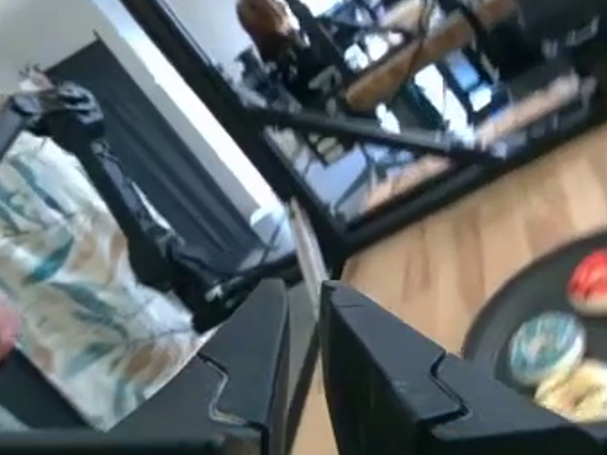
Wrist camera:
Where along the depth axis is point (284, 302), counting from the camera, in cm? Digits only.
9.5
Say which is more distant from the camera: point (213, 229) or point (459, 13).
point (213, 229)
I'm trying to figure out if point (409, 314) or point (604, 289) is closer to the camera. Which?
point (604, 289)
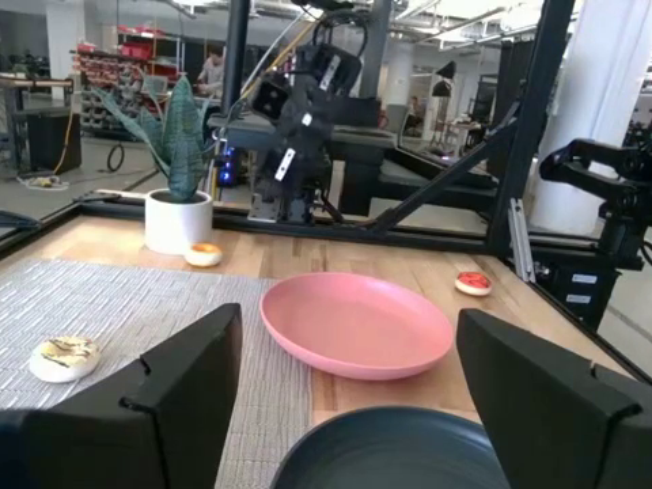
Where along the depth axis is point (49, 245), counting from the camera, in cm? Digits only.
55.3
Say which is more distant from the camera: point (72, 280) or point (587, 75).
point (587, 75)
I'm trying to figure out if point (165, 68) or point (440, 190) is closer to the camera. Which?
point (440, 190)
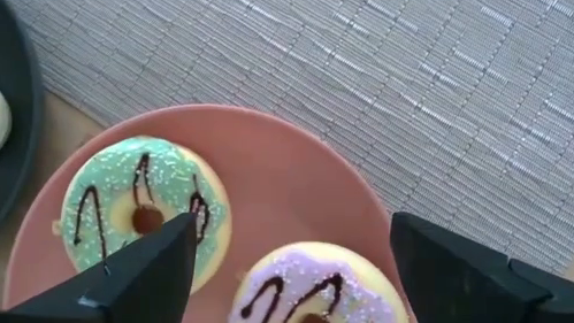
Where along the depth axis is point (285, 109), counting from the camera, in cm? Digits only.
21.1
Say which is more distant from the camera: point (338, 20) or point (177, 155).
point (338, 20)
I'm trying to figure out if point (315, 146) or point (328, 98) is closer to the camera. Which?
point (315, 146)
